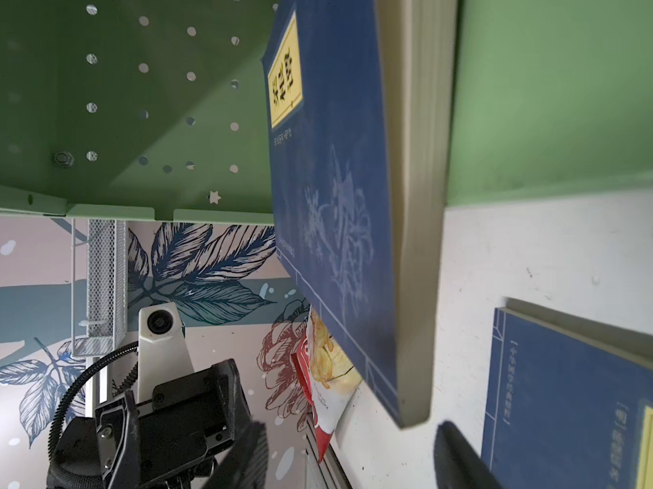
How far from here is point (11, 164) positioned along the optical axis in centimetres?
22.1

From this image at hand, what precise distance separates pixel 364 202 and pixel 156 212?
204 millimetres

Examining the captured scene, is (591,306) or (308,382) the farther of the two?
(308,382)

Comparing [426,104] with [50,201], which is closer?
[426,104]

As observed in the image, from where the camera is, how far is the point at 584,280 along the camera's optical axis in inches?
6.27

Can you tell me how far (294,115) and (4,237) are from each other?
62.0 cm

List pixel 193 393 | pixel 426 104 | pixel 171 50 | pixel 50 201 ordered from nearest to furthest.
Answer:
pixel 426 104 → pixel 50 201 → pixel 171 50 → pixel 193 393

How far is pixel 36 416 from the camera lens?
0.570 metres

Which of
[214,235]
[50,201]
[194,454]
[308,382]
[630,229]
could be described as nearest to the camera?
[630,229]

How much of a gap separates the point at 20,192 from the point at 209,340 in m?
0.504

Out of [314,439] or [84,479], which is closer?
[84,479]

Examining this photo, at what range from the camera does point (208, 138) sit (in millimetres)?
255

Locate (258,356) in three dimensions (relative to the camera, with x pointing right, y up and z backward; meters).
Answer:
(-0.131, -0.208, -0.663)

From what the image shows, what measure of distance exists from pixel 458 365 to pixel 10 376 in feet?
2.233

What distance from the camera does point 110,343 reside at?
53.9cm

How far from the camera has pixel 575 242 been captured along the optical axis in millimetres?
164

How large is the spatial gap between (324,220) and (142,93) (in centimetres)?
19.7

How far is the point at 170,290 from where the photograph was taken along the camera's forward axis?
0.614m

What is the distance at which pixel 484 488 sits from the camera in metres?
0.066

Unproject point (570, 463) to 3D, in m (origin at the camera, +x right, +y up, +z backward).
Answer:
(0.121, -0.101, -0.154)

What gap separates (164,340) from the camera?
328 mm

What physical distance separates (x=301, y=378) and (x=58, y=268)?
1.410 ft

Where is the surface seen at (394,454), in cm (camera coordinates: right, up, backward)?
(7.3, -20.8, -34.2)
